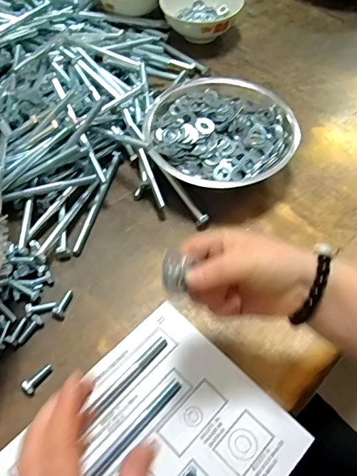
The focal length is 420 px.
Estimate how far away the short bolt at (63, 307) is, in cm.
43.9
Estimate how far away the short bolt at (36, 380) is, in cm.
39.8
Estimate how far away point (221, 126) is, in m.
0.507
